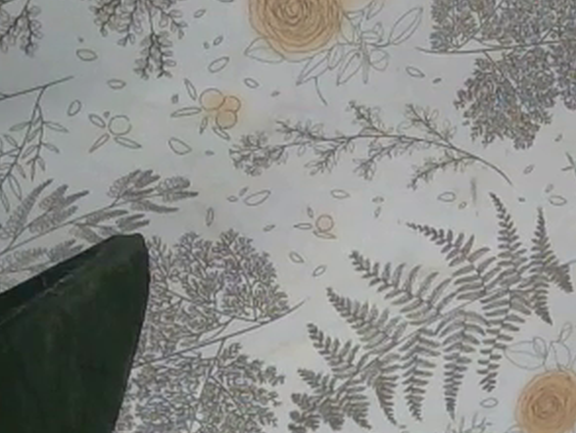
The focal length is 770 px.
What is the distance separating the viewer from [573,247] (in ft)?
1.213

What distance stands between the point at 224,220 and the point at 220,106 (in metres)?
0.047

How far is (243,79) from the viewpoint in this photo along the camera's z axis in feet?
1.031

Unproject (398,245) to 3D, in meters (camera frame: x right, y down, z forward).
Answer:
(0.050, 0.013, 0.347)

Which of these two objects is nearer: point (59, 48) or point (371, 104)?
point (59, 48)

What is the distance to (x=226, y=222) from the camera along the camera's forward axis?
32.6 cm

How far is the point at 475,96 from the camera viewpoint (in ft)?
1.114

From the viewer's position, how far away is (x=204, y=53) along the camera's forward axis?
30.8 centimetres

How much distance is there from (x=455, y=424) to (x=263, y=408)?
0.320ft

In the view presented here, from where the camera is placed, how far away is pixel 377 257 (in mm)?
346

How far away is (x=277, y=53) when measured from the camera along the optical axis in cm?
31.5

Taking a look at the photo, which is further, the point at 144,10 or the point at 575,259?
the point at 575,259

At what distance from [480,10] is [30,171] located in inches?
7.85

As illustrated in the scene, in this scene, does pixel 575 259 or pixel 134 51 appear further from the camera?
pixel 575 259

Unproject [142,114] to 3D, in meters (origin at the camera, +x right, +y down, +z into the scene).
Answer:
(-0.057, -0.040, 0.308)

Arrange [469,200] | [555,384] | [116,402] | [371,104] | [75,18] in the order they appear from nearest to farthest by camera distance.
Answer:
[116,402], [75,18], [371,104], [469,200], [555,384]

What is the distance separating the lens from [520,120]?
1.140ft

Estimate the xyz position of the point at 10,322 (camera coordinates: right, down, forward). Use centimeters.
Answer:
(-3.5, 1.3, 10.4)

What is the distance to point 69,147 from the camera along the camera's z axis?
305 mm

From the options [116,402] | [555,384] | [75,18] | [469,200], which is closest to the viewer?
[116,402]

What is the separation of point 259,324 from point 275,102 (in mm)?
96

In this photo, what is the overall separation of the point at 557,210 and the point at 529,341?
6.7 cm

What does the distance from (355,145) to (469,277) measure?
8.6 cm
